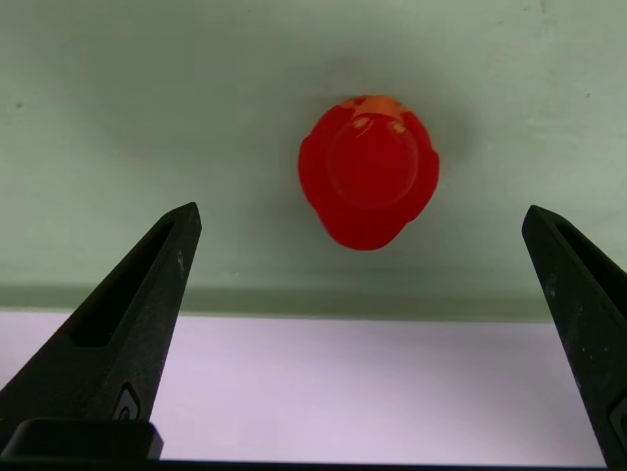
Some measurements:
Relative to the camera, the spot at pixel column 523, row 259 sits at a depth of 166mm.
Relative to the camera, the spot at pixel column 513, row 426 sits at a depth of 210mm.
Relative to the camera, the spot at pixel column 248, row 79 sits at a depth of 146mm.
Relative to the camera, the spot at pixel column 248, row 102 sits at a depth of 150mm.
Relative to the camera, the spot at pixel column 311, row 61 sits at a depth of 142mm.
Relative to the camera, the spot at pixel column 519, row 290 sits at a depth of 173mm.
